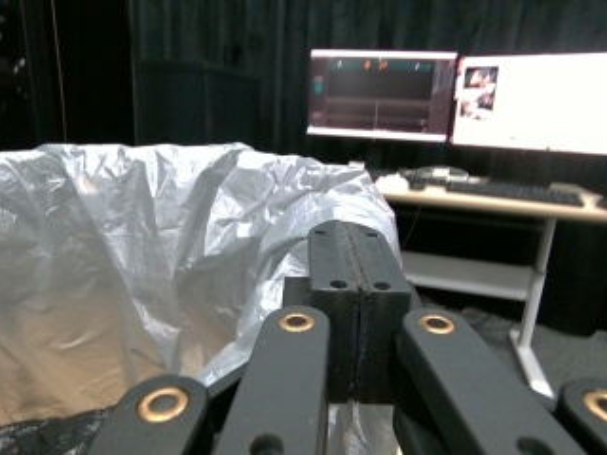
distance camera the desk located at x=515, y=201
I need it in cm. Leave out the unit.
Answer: 136.6
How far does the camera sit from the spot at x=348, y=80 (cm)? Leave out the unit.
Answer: 176.0
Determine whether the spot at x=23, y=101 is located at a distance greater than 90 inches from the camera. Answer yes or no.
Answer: No.
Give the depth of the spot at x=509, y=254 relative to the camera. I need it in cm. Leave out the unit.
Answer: 185.5
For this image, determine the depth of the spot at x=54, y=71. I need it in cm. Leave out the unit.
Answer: 131.6
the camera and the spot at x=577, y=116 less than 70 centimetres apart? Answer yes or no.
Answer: No.
